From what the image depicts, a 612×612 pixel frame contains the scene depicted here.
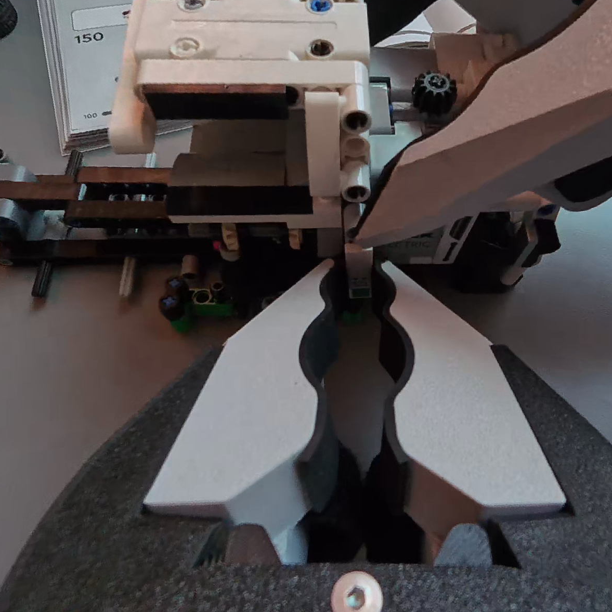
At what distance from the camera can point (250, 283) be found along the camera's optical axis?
156 millimetres

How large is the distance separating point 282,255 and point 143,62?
65mm

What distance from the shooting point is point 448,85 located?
0.392 ft

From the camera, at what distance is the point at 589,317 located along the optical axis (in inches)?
6.28

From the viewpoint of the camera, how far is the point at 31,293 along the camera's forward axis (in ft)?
0.598

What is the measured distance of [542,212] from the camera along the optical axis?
12.9 cm

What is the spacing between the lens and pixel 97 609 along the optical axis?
5.6 centimetres

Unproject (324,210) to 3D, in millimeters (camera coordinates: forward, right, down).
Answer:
(115, 6, -26)

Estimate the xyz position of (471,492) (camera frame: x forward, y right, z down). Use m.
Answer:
(0.062, 0.026, 0.029)

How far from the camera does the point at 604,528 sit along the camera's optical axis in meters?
0.055

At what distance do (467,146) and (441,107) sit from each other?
0.046 metres

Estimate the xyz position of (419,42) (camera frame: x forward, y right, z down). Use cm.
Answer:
(20.3, 5.8, -13.1)

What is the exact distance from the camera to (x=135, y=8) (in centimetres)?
11.5

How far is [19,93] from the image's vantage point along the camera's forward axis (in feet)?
0.739
